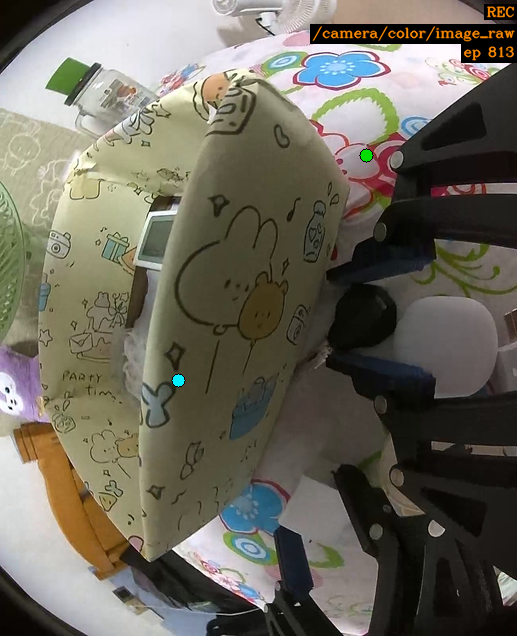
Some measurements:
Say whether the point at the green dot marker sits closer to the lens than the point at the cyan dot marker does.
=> No
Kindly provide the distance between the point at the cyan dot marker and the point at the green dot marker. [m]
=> ~0.15 m
